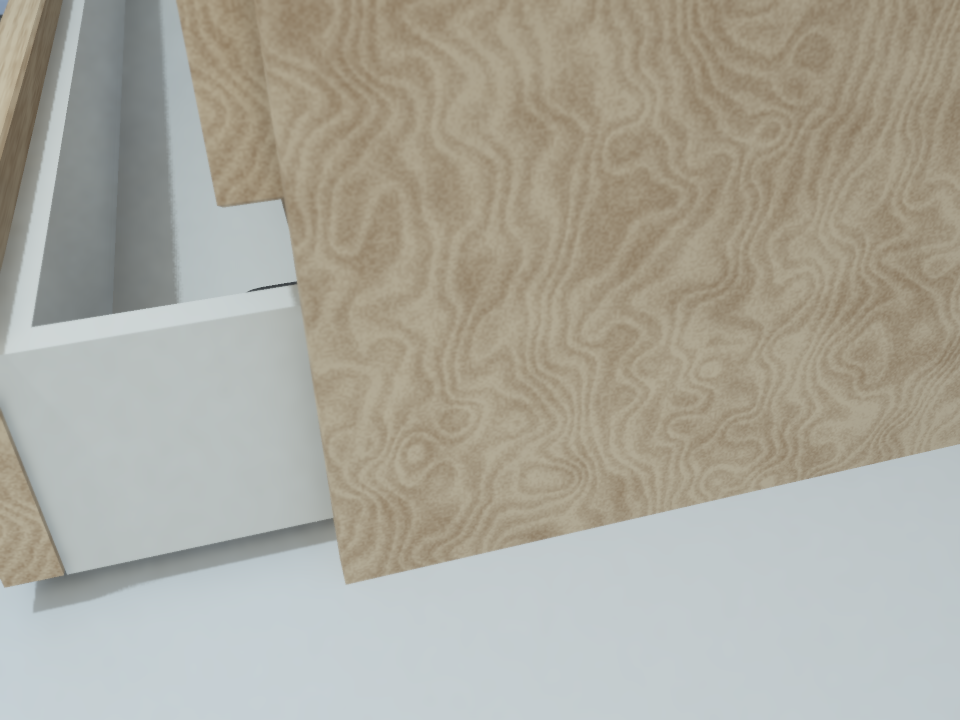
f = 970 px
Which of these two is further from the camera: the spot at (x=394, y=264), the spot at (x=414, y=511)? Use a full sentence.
Between the spot at (x=394, y=264) and the spot at (x=414, y=511), the object deeper in the scene is the spot at (x=414, y=511).
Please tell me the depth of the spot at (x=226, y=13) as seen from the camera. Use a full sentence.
The image puts the spot at (x=226, y=13) at a depth of 15.3 cm.
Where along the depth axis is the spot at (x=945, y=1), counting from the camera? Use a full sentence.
The distance between the lens and the spot at (x=945, y=1) is 17.4 cm.
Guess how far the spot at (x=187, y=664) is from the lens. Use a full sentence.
The spot at (x=187, y=664) has a depth from the camera of 20.0 cm.
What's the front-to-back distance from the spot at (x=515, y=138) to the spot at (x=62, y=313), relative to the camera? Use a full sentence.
Subtracting the depth of the spot at (x=515, y=138) from that of the spot at (x=62, y=313) gives 5.0 cm.
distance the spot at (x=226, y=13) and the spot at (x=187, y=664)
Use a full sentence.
The actual distance between the spot at (x=226, y=13) and the spot at (x=187, y=664) is close to 12.8 cm.
